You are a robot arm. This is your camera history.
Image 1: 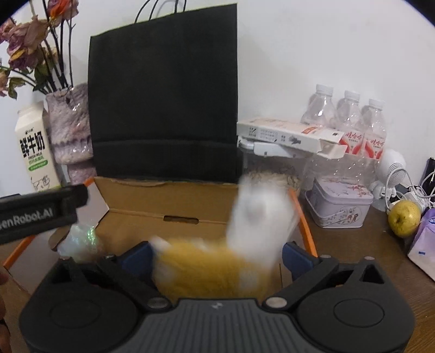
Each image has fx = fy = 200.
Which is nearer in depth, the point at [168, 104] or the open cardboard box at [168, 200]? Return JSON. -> {"result": "point at [168, 104]"}
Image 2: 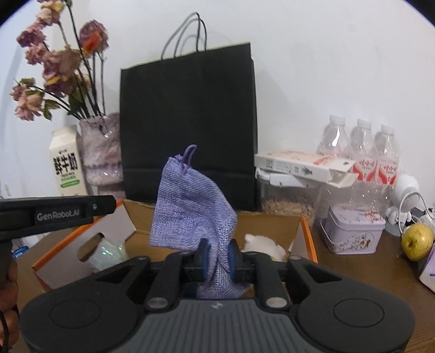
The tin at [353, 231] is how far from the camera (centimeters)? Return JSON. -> {"result_cm": 27.3}
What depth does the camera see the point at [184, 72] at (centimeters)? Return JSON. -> {"result_cm": 27.0}
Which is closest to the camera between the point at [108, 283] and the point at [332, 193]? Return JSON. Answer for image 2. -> {"result": "point at [108, 283]"}
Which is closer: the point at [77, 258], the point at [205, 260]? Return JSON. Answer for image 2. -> {"result": "point at [205, 260]"}
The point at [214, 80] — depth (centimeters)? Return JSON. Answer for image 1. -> {"result_cm": 22.8}
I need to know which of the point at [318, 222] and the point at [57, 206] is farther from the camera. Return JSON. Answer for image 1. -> {"result": "point at [318, 222]"}
